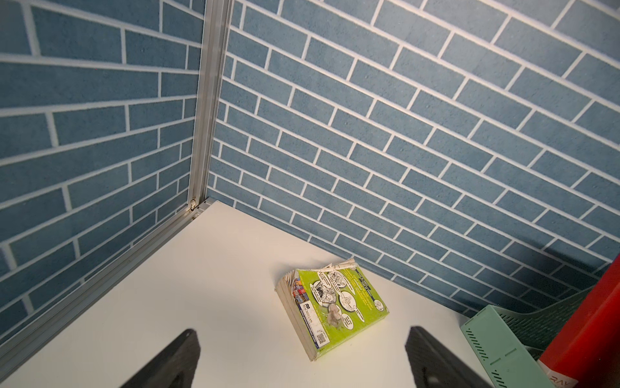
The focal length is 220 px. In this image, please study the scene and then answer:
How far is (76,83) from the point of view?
0.755ft

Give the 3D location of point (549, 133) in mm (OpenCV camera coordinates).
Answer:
(424, -121, 374)

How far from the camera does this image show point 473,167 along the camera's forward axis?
420 mm

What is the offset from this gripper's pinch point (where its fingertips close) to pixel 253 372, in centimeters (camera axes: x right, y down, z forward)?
(-6.5, 15.2, 19.1)

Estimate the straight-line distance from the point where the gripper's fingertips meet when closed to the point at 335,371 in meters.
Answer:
0.298

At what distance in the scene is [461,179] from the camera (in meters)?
0.434

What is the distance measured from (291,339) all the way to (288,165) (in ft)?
1.051

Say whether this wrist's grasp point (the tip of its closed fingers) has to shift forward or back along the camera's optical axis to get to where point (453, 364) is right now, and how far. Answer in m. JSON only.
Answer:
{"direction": "back", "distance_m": 0.027}

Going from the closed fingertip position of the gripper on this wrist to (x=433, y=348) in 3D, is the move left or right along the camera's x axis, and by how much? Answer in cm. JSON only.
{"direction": "right", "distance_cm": 4.6}

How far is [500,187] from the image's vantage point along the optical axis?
42.7cm

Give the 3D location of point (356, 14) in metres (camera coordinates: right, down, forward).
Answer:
(0.088, -0.297, 0.356)

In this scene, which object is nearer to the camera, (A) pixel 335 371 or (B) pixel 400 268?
(A) pixel 335 371

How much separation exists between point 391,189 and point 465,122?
0.167 metres

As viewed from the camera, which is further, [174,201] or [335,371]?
[174,201]

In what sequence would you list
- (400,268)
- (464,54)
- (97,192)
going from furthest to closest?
(400,268)
(464,54)
(97,192)

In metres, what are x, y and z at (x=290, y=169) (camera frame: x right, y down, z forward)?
(-0.029, -0.082, 0.496)

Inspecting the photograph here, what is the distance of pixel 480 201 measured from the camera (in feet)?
1.460

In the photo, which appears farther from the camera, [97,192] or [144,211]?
[144,211]

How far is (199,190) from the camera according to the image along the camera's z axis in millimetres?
534

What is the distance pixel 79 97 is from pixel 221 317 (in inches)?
12.12

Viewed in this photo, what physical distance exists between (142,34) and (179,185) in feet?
0.916

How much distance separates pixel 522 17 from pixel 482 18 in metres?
0.052

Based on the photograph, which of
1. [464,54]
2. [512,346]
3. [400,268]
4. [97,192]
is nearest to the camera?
[97,192]

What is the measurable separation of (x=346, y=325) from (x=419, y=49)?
1.451ft

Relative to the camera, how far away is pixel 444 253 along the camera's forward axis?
512 millimetres

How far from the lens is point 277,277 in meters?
0.421

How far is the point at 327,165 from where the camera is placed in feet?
1.559
